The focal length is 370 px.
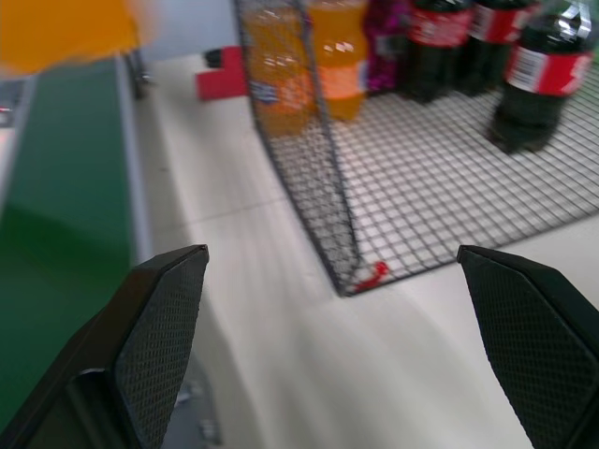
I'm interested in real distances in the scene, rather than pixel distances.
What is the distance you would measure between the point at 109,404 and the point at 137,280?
0.024 m

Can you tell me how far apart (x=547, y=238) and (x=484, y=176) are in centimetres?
8.1

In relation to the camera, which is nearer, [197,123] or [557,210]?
[557,210]

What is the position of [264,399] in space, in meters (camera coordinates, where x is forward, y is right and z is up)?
(0.210, -0.020, -0.099)

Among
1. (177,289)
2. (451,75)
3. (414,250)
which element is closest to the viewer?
(177,289)

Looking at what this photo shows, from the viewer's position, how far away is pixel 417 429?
0.194m

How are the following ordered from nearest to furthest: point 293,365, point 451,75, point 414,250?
point 293,365 → point 414,250 → point 451,75

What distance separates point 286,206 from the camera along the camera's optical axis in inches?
12.89

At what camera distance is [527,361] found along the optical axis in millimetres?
72

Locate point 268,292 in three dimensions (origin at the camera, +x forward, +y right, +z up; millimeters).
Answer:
(263, -22, -48)

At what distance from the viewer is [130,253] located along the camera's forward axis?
0.653 ft

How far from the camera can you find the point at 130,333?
6.1 cm

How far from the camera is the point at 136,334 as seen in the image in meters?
0.062

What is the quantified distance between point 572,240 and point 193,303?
0.974ft

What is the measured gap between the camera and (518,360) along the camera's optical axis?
0.075m

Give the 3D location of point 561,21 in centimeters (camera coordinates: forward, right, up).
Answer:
(28.7, 20.3, 15.9)

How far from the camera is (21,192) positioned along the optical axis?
0.240 meters

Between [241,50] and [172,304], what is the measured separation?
34.2 centimetres

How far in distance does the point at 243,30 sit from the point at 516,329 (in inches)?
13.69

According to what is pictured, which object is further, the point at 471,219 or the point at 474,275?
the point at 471,219

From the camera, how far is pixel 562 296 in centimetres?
6.8

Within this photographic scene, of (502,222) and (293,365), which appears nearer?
(293,365)

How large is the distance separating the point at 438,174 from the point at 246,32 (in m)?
0.221
